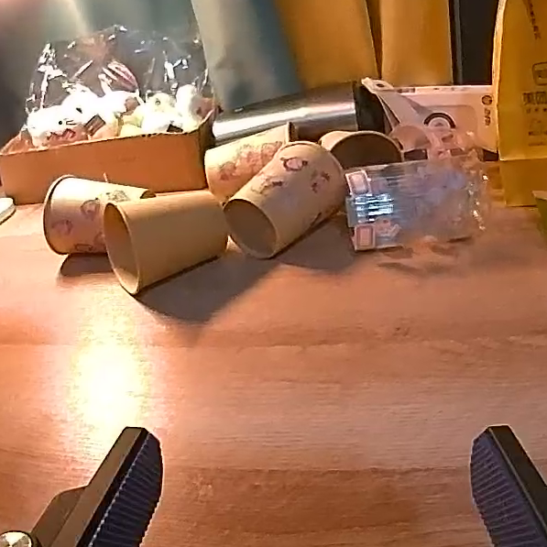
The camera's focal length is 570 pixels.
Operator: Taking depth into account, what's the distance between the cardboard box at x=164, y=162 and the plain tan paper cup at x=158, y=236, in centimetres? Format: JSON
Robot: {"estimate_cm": 21}
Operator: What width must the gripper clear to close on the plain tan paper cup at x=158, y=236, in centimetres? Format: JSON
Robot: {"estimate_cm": 6}
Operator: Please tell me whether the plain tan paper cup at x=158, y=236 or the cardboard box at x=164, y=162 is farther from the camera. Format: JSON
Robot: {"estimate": "cardboard box"}
